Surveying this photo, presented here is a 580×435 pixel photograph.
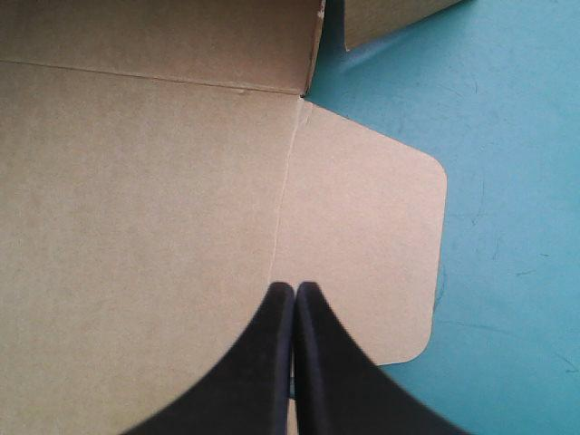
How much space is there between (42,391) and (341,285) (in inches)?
7.72

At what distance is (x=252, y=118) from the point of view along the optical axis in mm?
293

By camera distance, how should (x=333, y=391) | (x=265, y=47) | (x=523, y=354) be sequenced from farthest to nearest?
(x=265, y=47) → (x=523, y=354) → (x=333, y=391)

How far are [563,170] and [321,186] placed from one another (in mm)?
142

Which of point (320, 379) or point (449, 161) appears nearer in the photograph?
point (320, 379)

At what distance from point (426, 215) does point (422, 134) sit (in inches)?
1.99

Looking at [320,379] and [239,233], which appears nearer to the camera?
[320,379]

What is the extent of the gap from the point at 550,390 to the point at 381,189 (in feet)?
0.471

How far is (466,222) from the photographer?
0.879 ft

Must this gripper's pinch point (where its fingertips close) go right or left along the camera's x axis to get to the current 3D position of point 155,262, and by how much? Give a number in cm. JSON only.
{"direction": "left", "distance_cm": 8.6}

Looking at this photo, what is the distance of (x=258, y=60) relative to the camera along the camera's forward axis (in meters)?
0.299

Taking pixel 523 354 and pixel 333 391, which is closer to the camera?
pixel 333 391

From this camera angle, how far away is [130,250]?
0.949ft

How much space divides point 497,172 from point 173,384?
0.762ft

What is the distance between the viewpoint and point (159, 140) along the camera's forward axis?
0.298 metres

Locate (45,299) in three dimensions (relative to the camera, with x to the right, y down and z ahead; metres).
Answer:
(-0.156, 0.066, 0.289)

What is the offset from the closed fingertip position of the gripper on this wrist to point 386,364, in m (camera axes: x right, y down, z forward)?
(0.055, 0.065, 0.137)

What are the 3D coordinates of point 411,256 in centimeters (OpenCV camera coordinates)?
(7.3, 3.5, 26.7)

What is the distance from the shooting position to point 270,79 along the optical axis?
296mm

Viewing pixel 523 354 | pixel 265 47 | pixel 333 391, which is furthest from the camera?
pixel 265 47

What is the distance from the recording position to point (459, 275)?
0.263 m

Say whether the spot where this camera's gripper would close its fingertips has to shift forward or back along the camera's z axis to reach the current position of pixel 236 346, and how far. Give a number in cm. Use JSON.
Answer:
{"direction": "back", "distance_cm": 3.6}

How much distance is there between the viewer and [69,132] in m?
0.307

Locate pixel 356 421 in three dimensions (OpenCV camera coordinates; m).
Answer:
(0.009, 0.031, 0.062)

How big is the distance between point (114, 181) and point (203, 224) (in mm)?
68

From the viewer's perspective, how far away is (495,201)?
0.268 metres

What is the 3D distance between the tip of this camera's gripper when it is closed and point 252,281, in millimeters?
156
